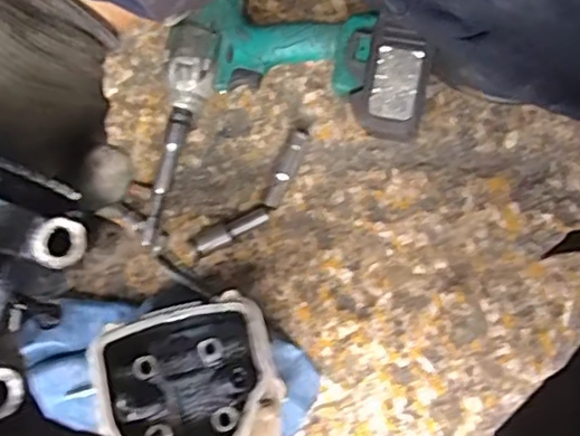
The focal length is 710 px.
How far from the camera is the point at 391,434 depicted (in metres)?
0.61

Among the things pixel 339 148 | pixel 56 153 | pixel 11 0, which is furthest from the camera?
pixel 339 148

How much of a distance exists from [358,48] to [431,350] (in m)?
0.27

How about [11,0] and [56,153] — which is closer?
[11,0]

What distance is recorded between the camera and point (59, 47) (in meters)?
0.27

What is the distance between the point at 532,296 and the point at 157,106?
1.299 feet

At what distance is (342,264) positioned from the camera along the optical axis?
0.65 m

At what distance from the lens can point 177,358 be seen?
0.59 m

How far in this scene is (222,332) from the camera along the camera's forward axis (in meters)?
0.62

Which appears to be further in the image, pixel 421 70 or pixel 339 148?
pixel 339 148

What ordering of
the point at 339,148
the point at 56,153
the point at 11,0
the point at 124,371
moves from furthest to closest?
the point at 339,148 → the point at 124,371 → the point at 56,153 → the point at 11,0

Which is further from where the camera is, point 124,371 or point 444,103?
point 444,103

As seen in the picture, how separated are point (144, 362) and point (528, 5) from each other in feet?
1.30

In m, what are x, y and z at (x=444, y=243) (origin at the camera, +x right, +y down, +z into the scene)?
(0.141, 0.022, 0.652)

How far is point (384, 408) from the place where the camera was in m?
0.62

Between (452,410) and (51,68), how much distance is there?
468 mm

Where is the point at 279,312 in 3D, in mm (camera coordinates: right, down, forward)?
(-9, 83, 640)

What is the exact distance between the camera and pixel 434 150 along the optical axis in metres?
0.68

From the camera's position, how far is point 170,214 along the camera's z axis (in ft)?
2.20

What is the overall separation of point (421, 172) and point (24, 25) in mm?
468

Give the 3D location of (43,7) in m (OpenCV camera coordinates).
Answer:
(-0.097, -0.083, 0.272)

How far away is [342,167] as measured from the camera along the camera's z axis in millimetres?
678

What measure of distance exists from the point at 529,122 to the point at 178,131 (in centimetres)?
33.9
